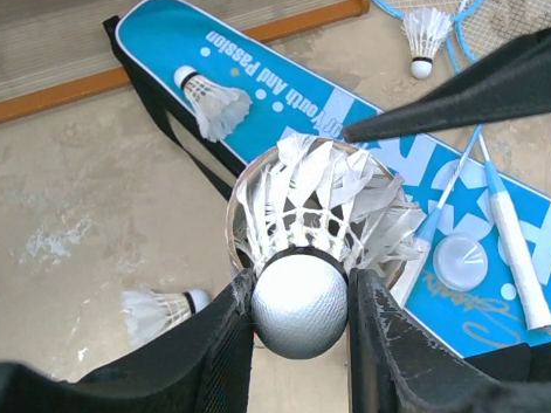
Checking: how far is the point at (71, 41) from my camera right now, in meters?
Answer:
0.627 metres
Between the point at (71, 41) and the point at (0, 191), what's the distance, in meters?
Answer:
0.194 metres
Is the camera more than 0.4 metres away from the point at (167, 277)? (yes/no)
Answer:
yes
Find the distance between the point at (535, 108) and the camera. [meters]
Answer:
0.119 metres
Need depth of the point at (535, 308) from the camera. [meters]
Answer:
0.537 metres
